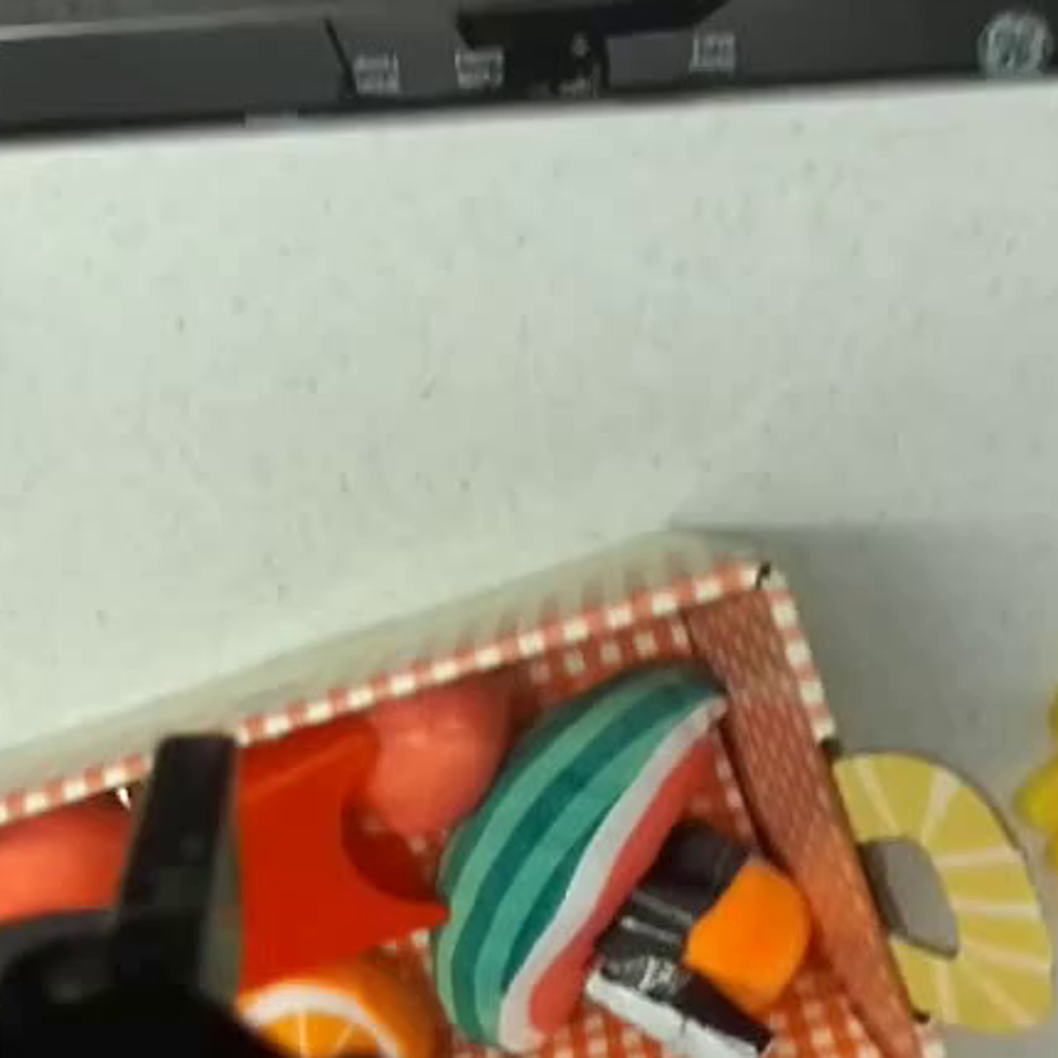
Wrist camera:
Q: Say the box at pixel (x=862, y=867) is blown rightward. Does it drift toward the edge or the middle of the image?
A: the edge
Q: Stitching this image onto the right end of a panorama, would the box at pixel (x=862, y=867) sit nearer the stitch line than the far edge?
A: no
